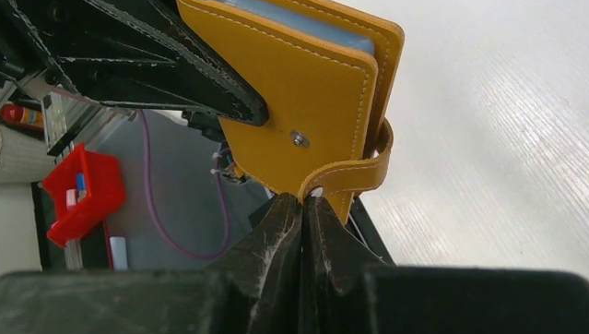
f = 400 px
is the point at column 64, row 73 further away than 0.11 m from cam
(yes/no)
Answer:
yes
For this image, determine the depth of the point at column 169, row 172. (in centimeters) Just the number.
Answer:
71.3
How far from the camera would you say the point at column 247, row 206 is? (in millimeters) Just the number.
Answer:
594
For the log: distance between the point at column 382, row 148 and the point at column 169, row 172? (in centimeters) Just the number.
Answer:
61.3
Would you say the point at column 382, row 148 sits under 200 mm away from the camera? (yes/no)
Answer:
yes
